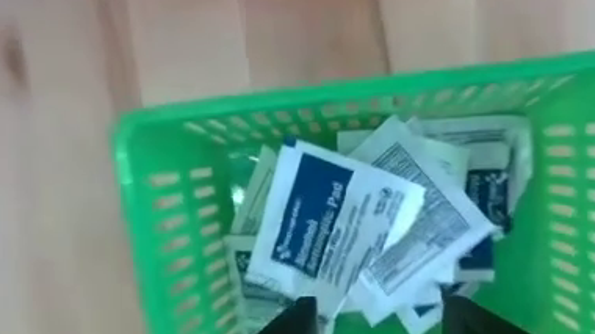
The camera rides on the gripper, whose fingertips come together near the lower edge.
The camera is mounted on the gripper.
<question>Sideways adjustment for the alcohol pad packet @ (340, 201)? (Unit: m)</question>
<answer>left by 0.011</answer>
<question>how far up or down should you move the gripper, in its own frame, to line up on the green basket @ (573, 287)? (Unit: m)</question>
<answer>down by 0.026</answer>
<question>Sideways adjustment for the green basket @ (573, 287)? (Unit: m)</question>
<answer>right by 0.074</answer>
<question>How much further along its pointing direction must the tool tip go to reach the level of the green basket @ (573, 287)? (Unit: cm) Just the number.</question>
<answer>7.3</answer>
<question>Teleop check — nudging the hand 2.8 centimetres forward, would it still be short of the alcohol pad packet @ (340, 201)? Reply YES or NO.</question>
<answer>YES.</answer>
